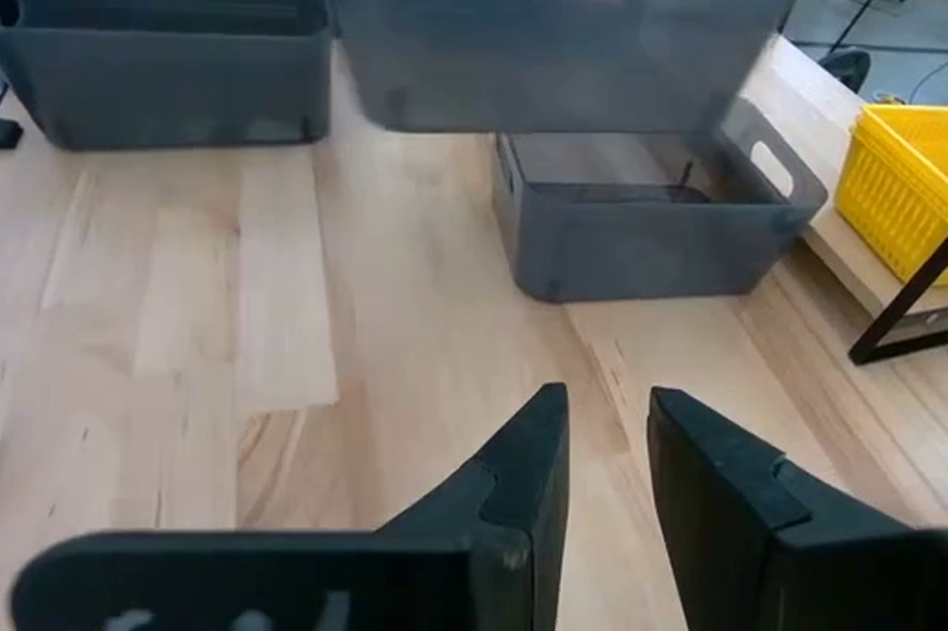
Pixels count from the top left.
(1) Approach-axis distance from fingertips to the black basket at pixel column 150, row 61, please.
a) 50.8 inches
b) 24.2 inches
c) 11.5 inches
Solution: c
(2) What lateral correction lines the TCP up with the black basket at pixel column 150, row 61?
a) 10.3 inches right
b) 10.3 inches left
Solution: b
